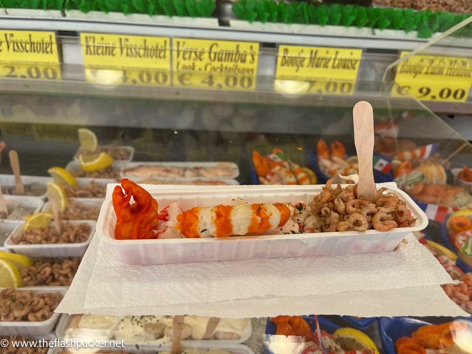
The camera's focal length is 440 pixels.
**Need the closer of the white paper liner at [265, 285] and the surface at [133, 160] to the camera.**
The white paper liner at [265, 285] is closer.

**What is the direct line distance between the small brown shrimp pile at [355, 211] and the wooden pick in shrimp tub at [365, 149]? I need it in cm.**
That's roughly 4.2 centimetres.

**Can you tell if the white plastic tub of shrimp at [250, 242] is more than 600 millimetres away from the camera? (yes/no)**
no

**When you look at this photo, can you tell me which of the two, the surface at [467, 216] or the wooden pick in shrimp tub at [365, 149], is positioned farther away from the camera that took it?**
The farther one is the surface at [467, 216].

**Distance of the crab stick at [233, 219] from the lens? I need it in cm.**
Roughly 26.6 centimetres.

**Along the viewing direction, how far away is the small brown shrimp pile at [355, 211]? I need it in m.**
Its depth is about 0.287 metres.

